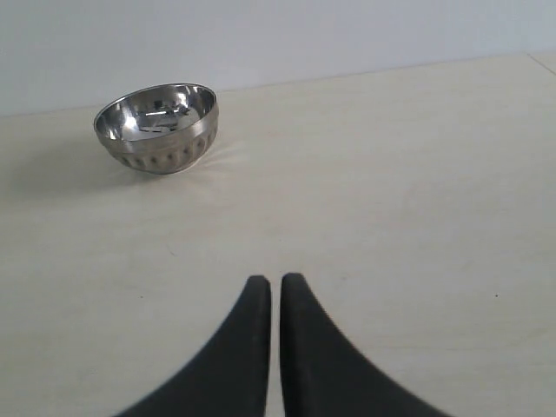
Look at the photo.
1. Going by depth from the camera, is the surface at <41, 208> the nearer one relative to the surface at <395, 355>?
no
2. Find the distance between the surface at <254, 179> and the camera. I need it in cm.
46.7
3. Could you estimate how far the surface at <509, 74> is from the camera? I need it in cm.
60.0
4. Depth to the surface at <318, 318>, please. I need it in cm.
9.1
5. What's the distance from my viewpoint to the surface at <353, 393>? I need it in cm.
6.4
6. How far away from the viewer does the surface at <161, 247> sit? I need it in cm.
39.6
